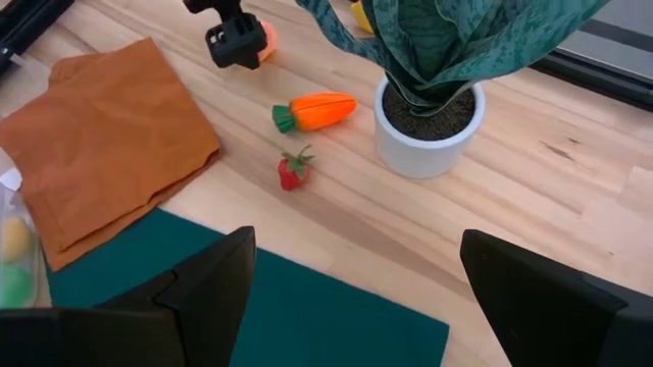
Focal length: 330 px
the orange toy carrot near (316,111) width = 3.6 centimetres
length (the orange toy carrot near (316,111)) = 9.2 centimetres
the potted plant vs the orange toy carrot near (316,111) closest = the potted plant
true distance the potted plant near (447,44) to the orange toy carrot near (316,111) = 16.8 centimetres
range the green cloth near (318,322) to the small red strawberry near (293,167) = 15.3 centimetres
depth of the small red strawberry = 34.2 centimetres
